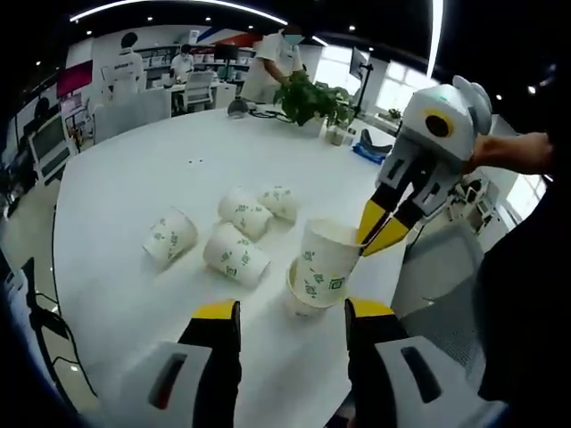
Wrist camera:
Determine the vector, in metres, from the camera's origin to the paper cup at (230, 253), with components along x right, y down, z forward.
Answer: (-0.078, 0.053, 0.238)
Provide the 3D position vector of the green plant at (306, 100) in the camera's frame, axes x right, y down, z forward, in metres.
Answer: (0.069, -0.464, 0.672)
